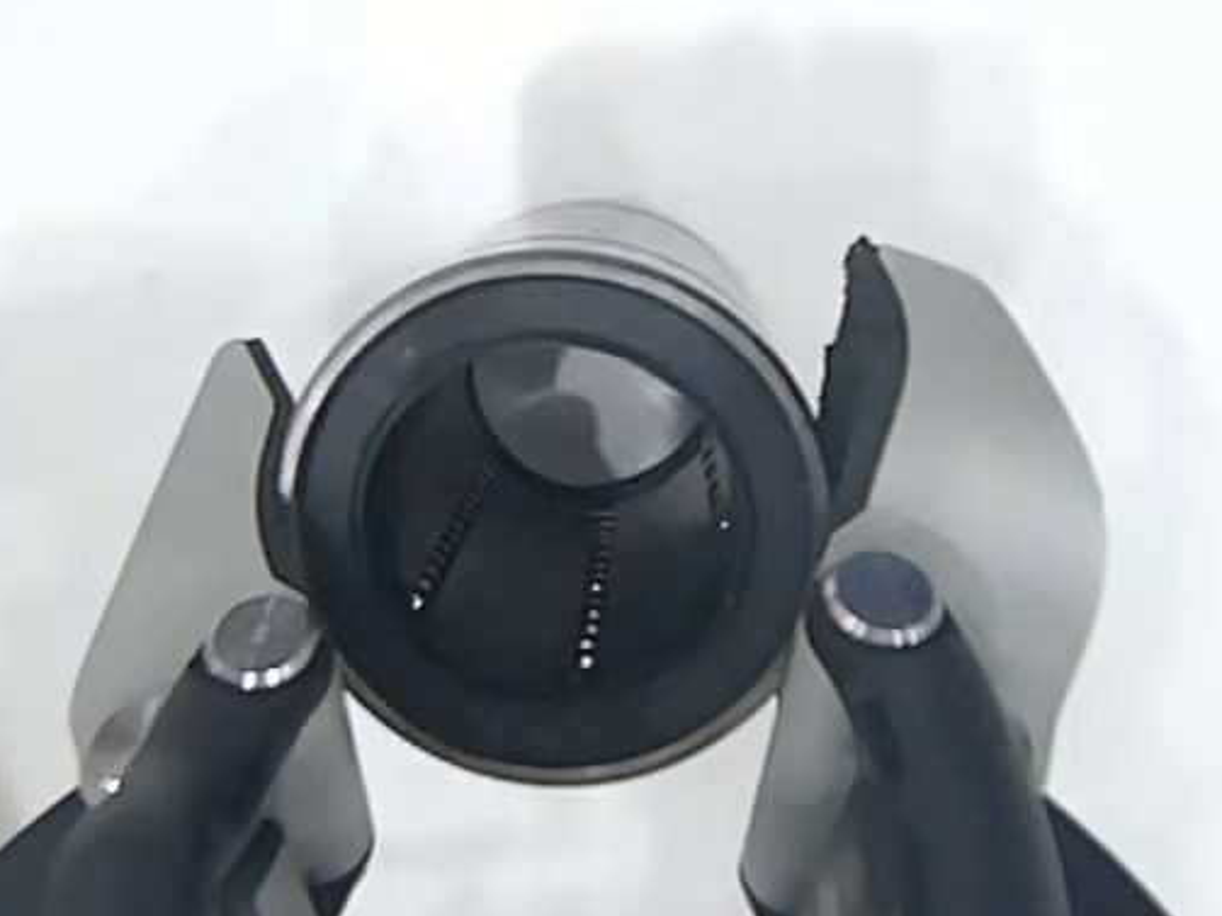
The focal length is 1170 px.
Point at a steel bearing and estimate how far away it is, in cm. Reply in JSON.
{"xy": [555, 569], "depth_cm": 12.8}
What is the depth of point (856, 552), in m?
0.087
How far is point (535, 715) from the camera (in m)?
0.103
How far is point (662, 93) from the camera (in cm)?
16.3
